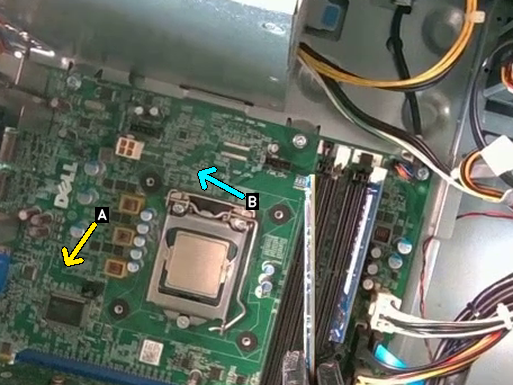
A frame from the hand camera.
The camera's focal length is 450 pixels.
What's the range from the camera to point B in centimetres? 25.8 centimeters.
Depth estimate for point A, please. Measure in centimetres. 26.1 centimeters.
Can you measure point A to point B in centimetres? 9.2 centimeters.
